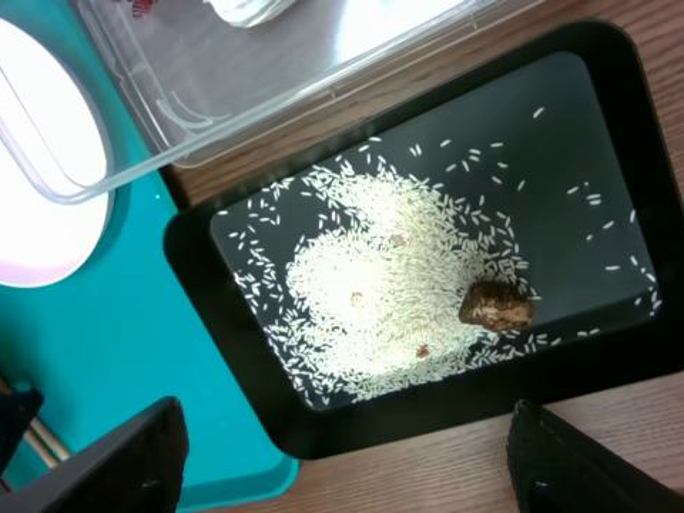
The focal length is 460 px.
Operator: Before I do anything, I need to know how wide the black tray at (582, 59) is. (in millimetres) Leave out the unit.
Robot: 276
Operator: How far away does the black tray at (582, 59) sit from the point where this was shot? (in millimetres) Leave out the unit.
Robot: 237
